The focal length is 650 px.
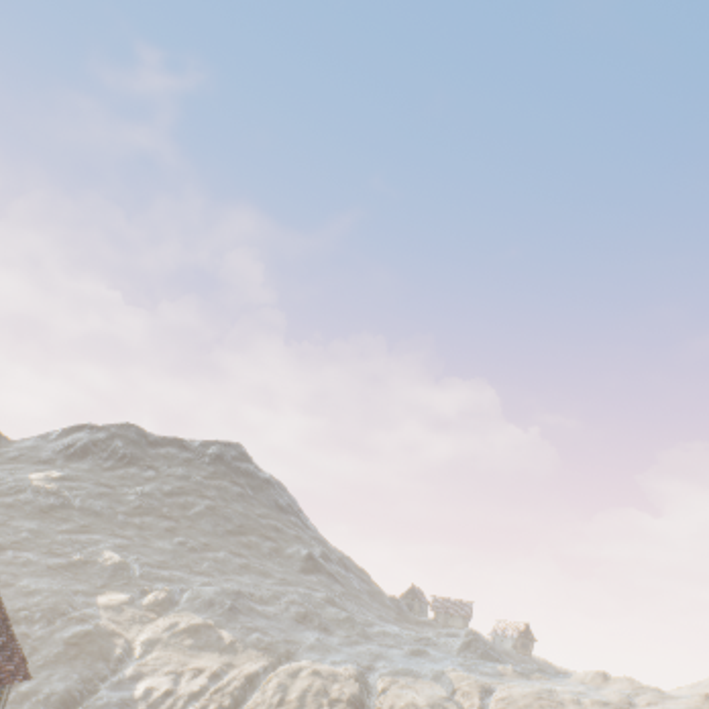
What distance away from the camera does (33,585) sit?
204 feet

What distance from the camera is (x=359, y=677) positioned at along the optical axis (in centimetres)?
5755

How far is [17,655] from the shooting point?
21.9 m

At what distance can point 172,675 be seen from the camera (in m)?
51.6

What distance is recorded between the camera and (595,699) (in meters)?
58.0

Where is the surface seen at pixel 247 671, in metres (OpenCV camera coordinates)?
(-9.55, 27.80, 54.78)

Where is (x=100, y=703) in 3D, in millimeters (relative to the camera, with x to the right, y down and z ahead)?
(-18551, 25497, 44687)

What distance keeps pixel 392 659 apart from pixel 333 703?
2035cm

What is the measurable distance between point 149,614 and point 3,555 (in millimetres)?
18811

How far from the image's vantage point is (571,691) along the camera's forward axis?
204 feet

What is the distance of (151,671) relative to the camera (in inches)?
2038

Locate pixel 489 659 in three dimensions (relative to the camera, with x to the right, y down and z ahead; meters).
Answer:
(16.03, 37.42, 78.89)

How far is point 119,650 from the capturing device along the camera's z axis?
177ft

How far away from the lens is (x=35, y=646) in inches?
1996

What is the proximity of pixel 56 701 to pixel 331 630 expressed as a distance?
37.1m
